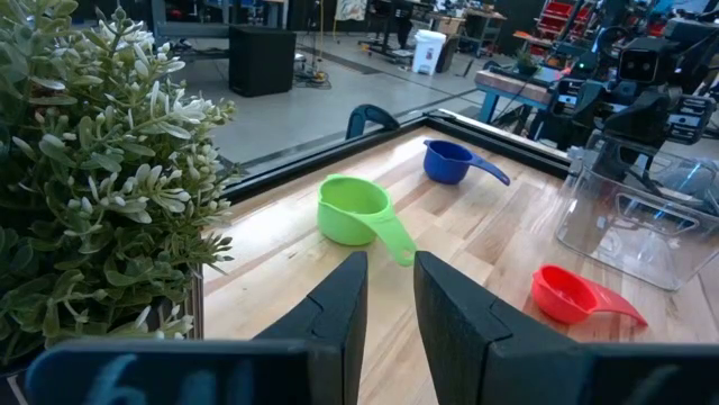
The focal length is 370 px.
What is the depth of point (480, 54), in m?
5.153
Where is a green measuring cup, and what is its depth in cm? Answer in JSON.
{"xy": [340, 213], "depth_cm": 36.9}
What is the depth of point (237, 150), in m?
2.453
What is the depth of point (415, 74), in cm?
509.1
